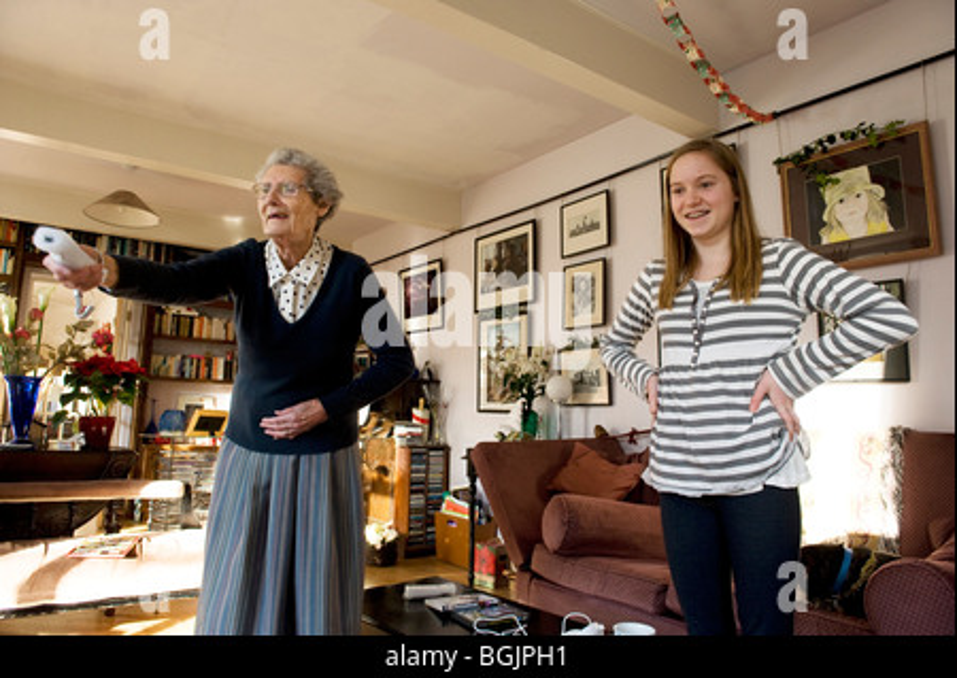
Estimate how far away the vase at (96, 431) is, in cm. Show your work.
Edge pixels: (78, 427), (114, 427)
Physical size ≈ 18.2 cm
Apparent size = 114 − 78 = 36 px
Focal length ≈ 620 px
Depth = focal length × physical size / apparent size = 620 × 18.2 / 36 = 313.4 cm
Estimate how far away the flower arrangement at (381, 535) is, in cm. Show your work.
Edge pixels: (365, 535), (398, 535)
Physical size ≈ 21.0 cm
Apparent size = 398 − 365 = 33 px
Depth = focal length × physical size / apparent size = 620 × 21.0 / 33 = 394.5 cm
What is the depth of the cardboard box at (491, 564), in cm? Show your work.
Edge pixels: (491, 539), (491, 590)
Physical size ≈ 28.2 cm
Apparent size = 590 − 539 = 51 px
Depth = focal length × physical size / apparent size = 620 × 28.2 / 51 = 342.8 cm
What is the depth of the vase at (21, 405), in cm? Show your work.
Edge pixels: (23, 374), (23, 444)
Physical size ≈ 31.3 cm
Apparent size = 444 − 374 = 70 px
Depth = focal length × physical size / apparent size = 620 × 31.3 / 70 = 277.2 cm
